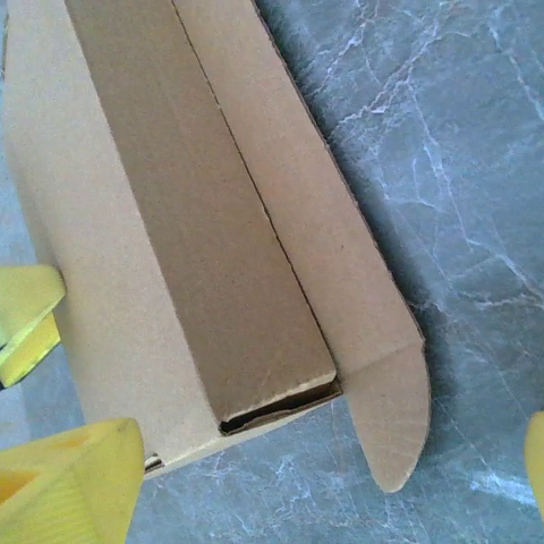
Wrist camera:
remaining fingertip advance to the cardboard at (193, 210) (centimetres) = 5.5
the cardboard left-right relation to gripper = left
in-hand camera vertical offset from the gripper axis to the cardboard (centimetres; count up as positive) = +3.1
